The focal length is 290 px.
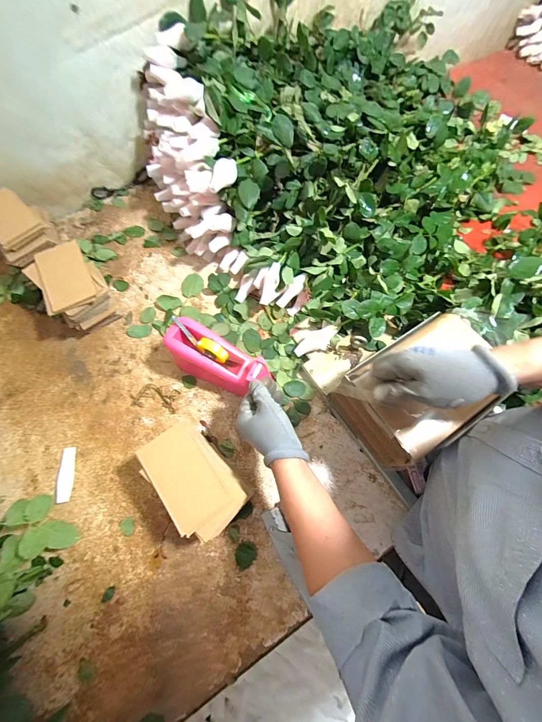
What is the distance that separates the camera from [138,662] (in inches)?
16.43

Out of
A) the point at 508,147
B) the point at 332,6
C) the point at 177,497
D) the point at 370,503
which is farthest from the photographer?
the point at 508,147

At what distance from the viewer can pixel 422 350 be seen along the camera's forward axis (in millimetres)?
322

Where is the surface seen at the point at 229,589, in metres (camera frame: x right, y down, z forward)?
(-0.066, 0.363, 0.457)

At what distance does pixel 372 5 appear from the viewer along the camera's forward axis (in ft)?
2.37

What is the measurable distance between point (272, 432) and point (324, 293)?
367 millimetres

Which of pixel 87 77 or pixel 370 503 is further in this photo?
pixel 87 77

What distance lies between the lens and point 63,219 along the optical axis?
0.72 metres

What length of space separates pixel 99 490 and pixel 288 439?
0.37 metres

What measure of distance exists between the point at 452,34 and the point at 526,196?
2.053 ft

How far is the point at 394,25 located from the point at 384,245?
649 millimetres

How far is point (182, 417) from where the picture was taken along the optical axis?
55.5 centimetres

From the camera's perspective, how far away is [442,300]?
0.55 meters

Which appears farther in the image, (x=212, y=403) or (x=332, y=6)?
(x=332, y=6)

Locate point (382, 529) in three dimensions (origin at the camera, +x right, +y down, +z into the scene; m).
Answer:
(0.189, 0.286, 0.488)

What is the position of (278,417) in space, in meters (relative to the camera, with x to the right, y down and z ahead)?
(0.011, 0.077, 0.392)

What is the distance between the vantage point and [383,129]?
646 millimetres

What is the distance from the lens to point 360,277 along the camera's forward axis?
59.0cm

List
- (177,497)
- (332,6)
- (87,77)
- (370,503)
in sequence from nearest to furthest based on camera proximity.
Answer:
1. (177,497)
2. (370,503)
3. (87,77)
4. (332,6)

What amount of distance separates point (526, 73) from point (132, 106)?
1403 millimetres

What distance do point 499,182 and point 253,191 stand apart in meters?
0.72

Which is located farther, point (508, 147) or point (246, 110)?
point (508, 147)

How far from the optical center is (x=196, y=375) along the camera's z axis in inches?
22.95
